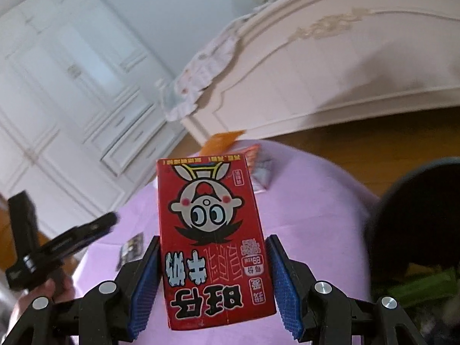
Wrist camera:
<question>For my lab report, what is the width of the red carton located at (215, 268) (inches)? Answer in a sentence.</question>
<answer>The red carton located at (215, 268) measures 1.9 in across.</answer>
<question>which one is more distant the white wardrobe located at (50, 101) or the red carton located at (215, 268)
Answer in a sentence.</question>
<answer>Of the white wardrobe located at (50, 101) and the red carton located at (215, 268), the camera is farther from the white wardrobe.</answer>
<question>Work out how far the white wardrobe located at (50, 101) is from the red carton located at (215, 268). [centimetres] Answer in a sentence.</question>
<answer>The direct distance between the white wardrobe located at (50, 101) and the red carton located at (215, 268) works out to 236.4 cm.</answer>
